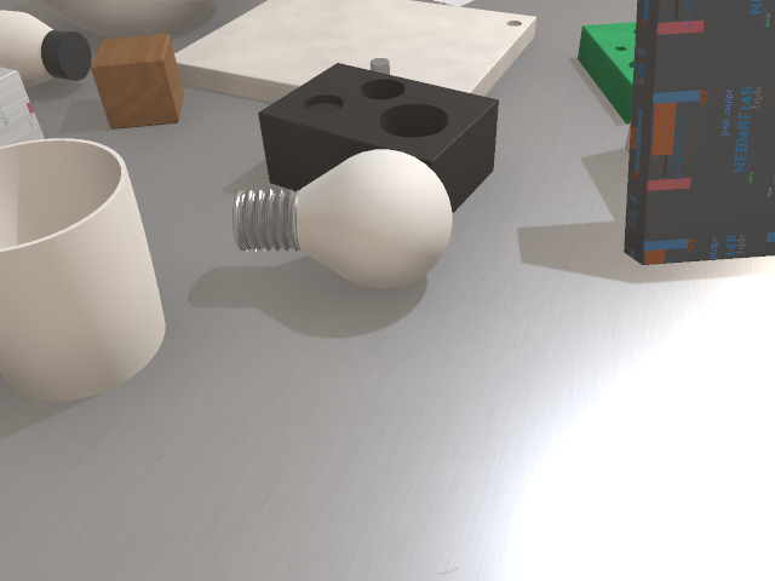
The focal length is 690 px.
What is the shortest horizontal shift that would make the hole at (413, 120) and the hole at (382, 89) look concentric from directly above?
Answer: 3.8cm
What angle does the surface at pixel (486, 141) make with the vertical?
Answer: 0°
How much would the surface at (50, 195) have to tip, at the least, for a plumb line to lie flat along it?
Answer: 2°
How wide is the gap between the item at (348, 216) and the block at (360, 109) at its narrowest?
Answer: 0.5cm
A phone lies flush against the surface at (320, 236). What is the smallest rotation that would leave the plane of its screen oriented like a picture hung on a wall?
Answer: 13°
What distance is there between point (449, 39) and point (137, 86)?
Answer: 20.4cm
